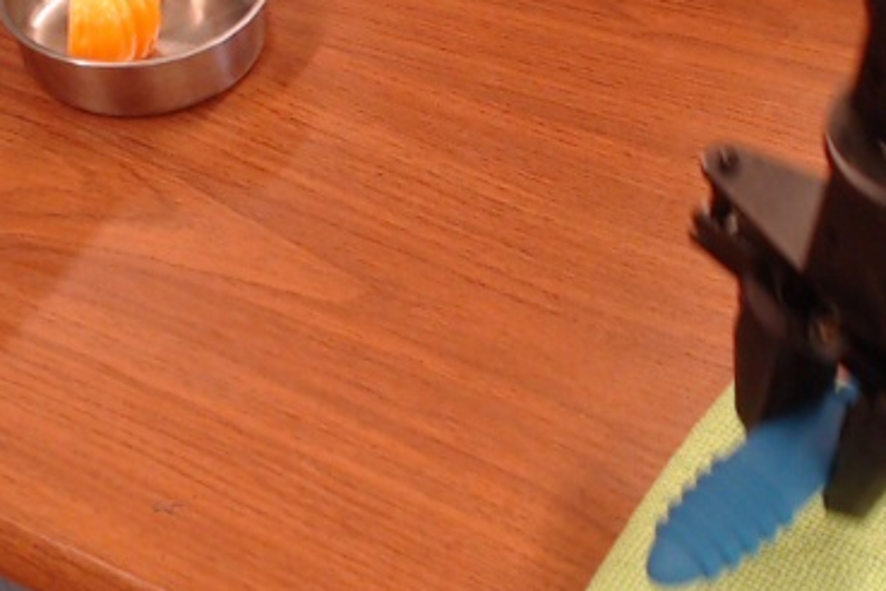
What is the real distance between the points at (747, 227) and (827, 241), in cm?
4.5
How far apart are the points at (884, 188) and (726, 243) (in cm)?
7.9
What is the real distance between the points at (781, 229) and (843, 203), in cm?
3.1
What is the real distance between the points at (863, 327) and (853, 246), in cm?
1.9
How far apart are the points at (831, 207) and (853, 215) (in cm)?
0.6
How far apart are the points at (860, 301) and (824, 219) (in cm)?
1.9
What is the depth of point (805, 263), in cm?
32.1
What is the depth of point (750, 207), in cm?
33.3
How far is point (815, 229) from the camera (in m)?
0.33
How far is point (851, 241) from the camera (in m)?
0.30
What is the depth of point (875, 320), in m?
0.31
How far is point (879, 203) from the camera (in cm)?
27.6
